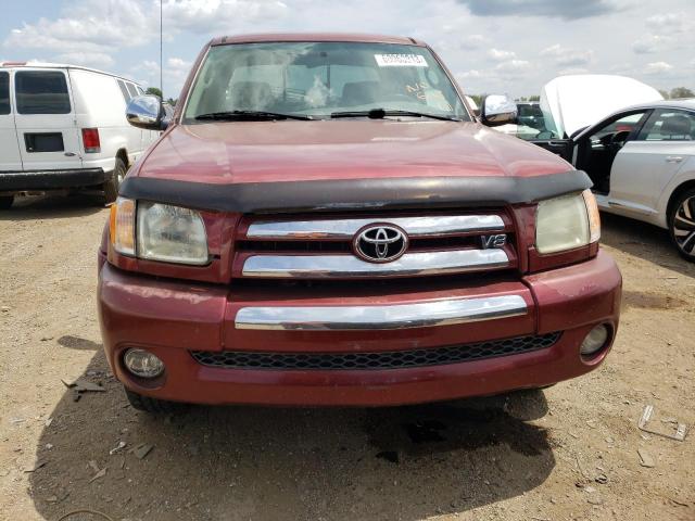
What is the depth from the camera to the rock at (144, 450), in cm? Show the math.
Opposite edges: (135, 456), (152, 444)
Real span across the line of sight ≈ 9.3 cm
Span in pixels = √((152 - 135)² + (456 - 444)²) = 21 px
Focal length ≈ 580 px
Distance from the camera = focal length · real span / span in pixels = 580 · 9.3 / 21 = 256.9 cm
